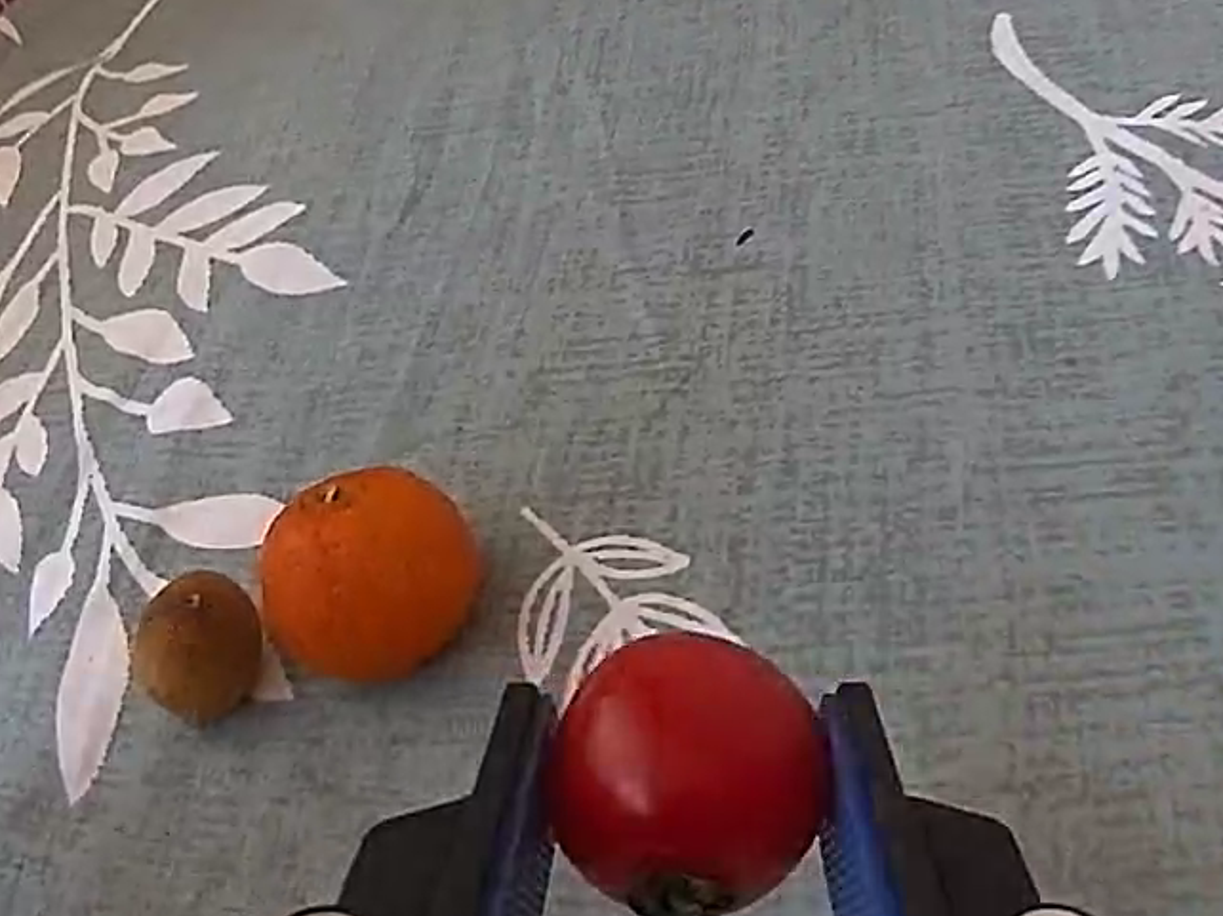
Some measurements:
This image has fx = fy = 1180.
Q1. If the camera panned left, would the brown kiwi's distance from the centre of the view grow?
A1. no

Q2. If the brown kiwi gets towed away from the middle of the image, which side goes last, right or left?
A2. right

Q3. In the OpenGL convention, where the camera looks down the negative z axis, which object has the more negative z value, the brown kiwi or the red tomato at column 686, row 774?
A3. the brown kiwi

